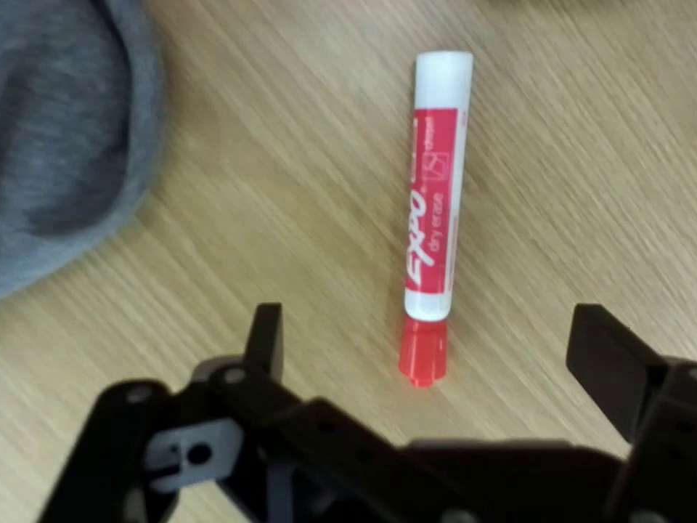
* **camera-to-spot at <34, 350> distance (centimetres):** 21
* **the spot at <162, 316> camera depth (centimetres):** 21
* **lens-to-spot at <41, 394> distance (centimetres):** 22
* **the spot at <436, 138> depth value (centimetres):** 18
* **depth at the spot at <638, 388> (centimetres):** 13
